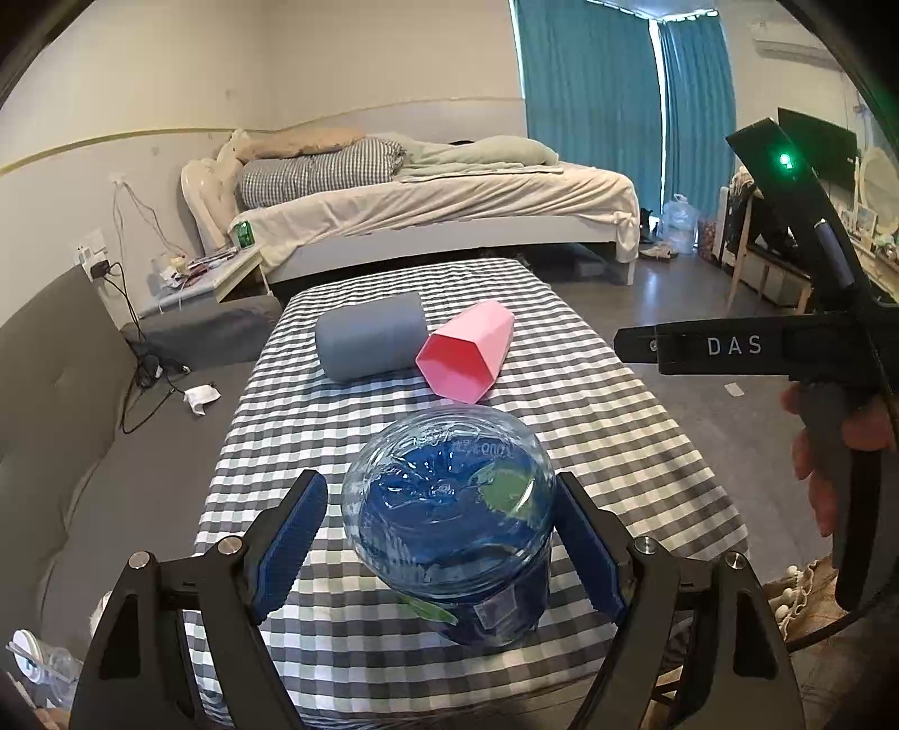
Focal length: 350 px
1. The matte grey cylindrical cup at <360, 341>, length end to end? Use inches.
Around 4.0 in.
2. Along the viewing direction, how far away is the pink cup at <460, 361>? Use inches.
Around 10.8 in.
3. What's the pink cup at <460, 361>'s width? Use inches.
Around 2.3 in.
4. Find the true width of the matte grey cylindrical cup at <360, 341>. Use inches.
Around 2.6 in.
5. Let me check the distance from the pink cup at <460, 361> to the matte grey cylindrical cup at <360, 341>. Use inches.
Around 3.6 in.
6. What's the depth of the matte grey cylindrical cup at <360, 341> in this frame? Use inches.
Around 11.8 in.
